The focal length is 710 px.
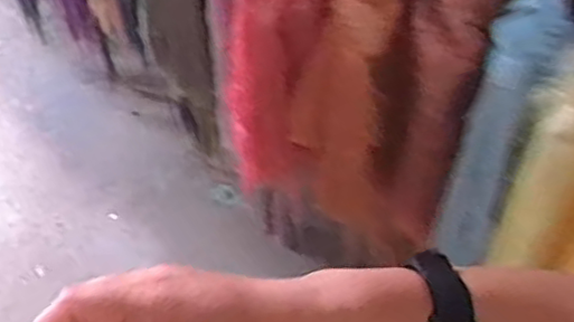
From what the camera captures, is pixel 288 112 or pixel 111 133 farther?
pixel 111 133

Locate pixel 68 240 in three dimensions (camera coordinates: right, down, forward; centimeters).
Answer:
(-57.8, 21.2, 185.7)

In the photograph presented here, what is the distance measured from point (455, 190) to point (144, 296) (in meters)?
0.726

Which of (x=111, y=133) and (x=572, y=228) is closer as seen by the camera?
(x=572, y=228)

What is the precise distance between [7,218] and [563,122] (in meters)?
1.588

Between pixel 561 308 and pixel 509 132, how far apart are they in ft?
1.612

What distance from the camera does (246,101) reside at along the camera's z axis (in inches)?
41.91

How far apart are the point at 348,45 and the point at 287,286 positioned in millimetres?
611

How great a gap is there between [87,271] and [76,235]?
101mm

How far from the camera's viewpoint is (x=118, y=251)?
73.35 inches

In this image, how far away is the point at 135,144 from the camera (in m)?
2.043

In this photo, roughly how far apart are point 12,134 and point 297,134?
52.48 inches

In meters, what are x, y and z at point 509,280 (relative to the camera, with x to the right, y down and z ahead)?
(0.128, 0.068, 0.414)

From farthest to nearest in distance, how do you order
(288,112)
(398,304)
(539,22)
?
(288,112) > (539,22) > (398,304)

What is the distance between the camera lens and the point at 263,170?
120.4cm

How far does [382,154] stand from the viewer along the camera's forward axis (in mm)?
1082

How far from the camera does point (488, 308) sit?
40.8 centimetres

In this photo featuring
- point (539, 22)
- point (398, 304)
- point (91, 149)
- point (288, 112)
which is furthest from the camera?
point (91, 149)

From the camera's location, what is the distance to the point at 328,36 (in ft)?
3.091

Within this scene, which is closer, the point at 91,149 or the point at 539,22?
the point at 539,22

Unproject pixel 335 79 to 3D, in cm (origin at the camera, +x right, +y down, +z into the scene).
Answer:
(6.8, -11.5, 100.0)

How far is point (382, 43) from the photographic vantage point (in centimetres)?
92.0

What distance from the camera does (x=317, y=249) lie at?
1597 mm
